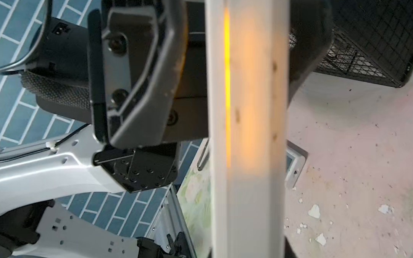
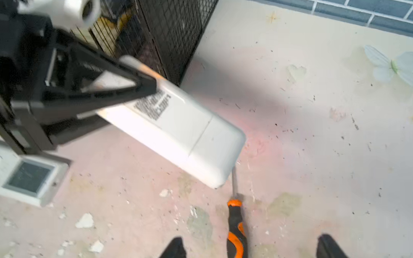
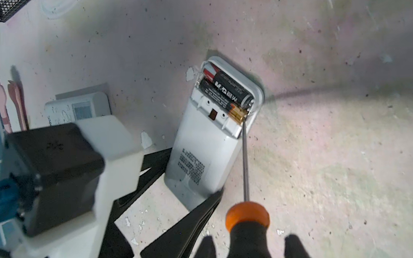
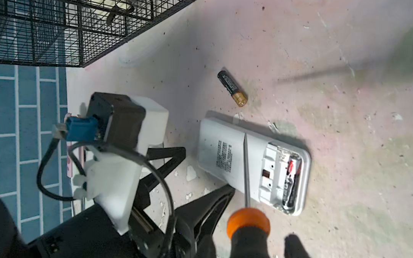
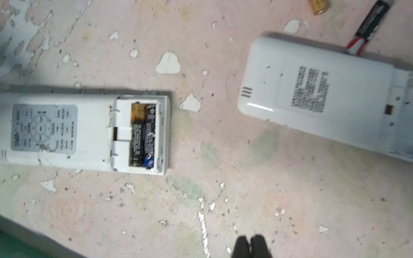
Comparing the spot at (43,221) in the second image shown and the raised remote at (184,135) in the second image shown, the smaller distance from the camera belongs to the raised remote at (184,135) in the second image shown.
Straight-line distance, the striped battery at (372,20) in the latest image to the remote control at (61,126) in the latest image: 24.3 centimetres.
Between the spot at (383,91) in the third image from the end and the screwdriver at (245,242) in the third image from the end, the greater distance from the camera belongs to the spot at (383,91) in the third image from the end.
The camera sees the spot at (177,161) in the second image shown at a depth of 21.4 centimetres.
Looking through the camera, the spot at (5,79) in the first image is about 69.6 centimetres away.
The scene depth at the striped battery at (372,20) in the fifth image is 15.1 centimetres.
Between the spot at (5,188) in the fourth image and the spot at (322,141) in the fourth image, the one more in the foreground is the spot at (322,141) in the fourth image.
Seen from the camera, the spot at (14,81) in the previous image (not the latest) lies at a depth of 69.2 centimetres.
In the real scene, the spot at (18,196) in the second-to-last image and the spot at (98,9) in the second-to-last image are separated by 55.4 centimetres, point to point.
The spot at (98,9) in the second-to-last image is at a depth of 32.2 centimetres.
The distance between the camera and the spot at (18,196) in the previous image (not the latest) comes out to 69.7 centimetres.
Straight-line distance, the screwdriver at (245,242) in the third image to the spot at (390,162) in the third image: 9.9 centimetres.
